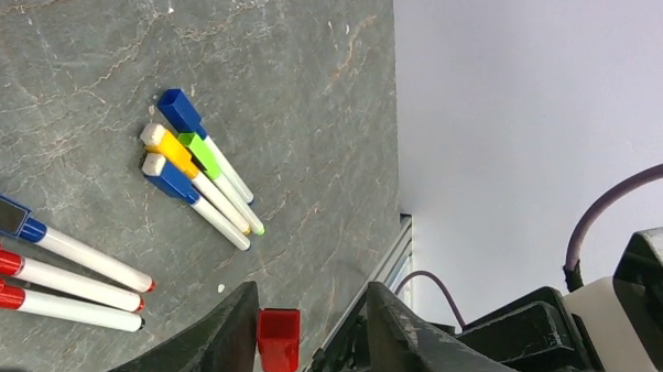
I need to center on the small blue pen cap at column 160, row 171. Shift left or right? Use a full sentence. To bring the tool in line with the small blue pen cap at column 160, row 171, nudge it left.
How far is it, along the gripper's heading, from the fingertips to the small blue pen cap at column 160, row 171? [cm] Use a full sentence. The forward distance from the fingertips along the approach axis to the small blue pen cap at column 160, row 171 is 9.3 centimetres.
The distance from the gripper fingertips to the red cap at column 278, row 325 is what? [cm] Use a full sentence. Measured at the fingertips, my distance to the red cap at column 278, row 325 is 2.1 centimetres.
